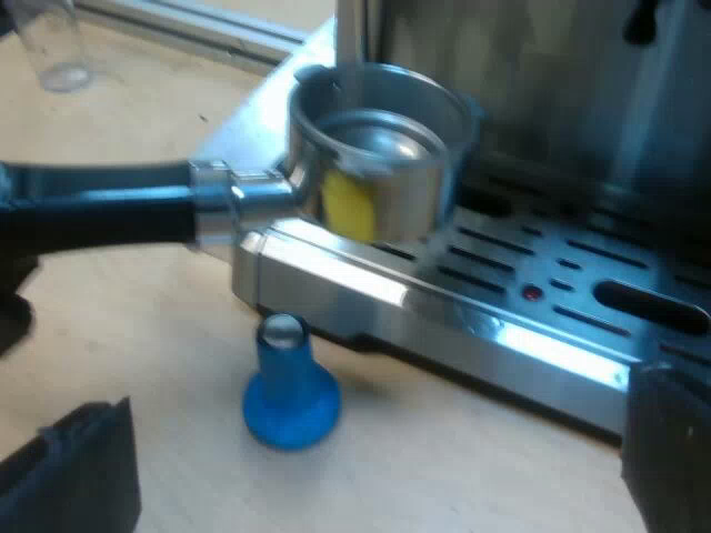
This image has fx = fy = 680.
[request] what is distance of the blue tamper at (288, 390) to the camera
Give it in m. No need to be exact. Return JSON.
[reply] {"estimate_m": 0.32}
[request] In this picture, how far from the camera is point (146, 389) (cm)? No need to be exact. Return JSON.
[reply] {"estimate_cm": 37}
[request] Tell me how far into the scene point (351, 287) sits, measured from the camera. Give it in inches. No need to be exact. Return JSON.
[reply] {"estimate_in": 14}
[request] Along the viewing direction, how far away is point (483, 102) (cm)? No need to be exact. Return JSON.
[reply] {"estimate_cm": 39}
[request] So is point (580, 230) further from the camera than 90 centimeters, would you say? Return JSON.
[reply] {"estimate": false}
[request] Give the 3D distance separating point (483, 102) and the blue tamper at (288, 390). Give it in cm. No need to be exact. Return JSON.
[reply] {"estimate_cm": 20}
